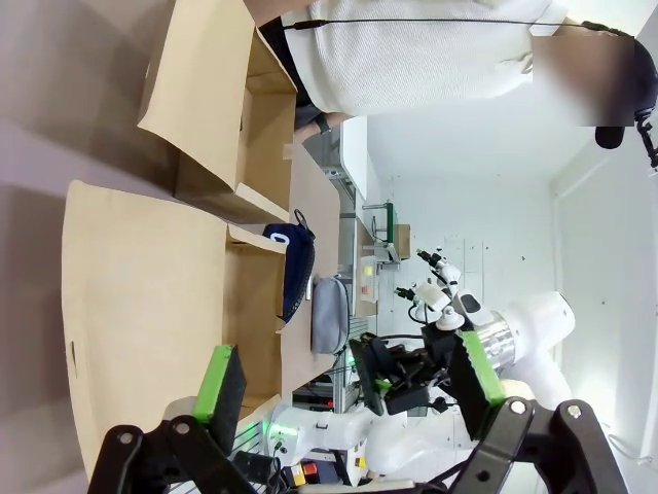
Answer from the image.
true distance the spot at (599, 342) to the spot at (301, 480) (centimetres)	262.3
point-to-point distance the spot at (528, 27)–the spot at (126, 359) (centimetres)	87.6
measured depth of the spot at (301, 480) (centimetres)	102.7
the spot at (528, 27) farther than the spot at (203, 111) by (centimetres)	28.3
the spot at (126, 359) distance from viewpoint (centimetres)	24.6
closest between the spot at (599, 342) and the spot at (177, 451)	spot at (177, 451)
